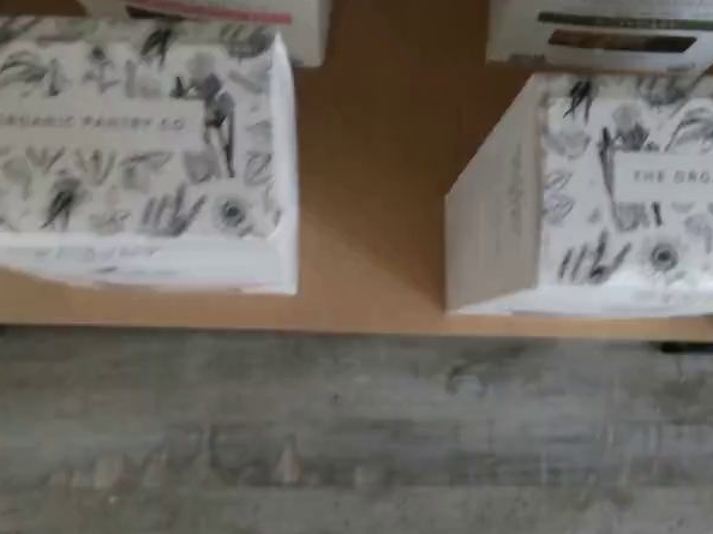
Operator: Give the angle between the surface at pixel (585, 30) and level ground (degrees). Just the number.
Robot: 87
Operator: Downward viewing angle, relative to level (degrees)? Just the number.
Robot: 84
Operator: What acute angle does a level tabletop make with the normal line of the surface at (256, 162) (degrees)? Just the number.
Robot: 84
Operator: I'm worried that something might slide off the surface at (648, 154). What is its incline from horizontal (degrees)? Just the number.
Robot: 1
